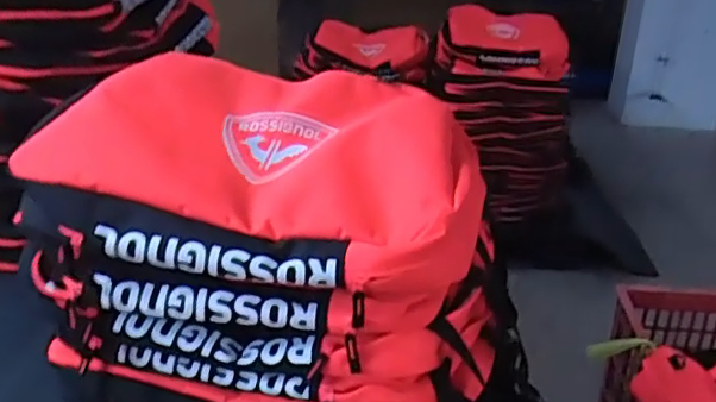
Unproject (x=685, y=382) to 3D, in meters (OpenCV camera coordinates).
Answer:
(0.609, 0.337, 1.269)

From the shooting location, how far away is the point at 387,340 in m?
0.699

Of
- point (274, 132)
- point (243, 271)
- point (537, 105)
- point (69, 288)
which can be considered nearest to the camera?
point (243, 271)

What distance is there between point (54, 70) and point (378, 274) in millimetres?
641

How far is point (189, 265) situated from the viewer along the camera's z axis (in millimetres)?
663

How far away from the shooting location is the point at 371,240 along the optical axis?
0.664m

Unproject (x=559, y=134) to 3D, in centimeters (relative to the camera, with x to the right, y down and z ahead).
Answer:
(75.4, -24.7, 256.2)

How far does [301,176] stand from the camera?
0.764 meters

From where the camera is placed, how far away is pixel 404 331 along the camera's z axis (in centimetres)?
69.9

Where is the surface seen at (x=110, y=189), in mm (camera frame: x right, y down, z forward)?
(-249, -11, 688)

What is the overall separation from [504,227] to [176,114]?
1.907 m

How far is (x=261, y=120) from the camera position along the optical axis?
882 millimetres

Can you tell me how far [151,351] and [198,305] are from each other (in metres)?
0.109

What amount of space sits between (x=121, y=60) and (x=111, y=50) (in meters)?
0.024

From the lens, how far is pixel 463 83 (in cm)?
250.3

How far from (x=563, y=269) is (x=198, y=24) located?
1886mm

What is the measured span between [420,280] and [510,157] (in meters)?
1.929

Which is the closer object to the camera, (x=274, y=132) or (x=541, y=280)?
(x=274, y=132)

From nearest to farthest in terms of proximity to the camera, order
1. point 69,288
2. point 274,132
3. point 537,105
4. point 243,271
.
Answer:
1. point 243,271
2. point 69,288
3. point 274,132
4. point 537,105

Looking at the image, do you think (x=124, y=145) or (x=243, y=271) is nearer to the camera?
(x=243, y=271)

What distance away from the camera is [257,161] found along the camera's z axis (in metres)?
0.823

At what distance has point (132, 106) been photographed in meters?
0.829
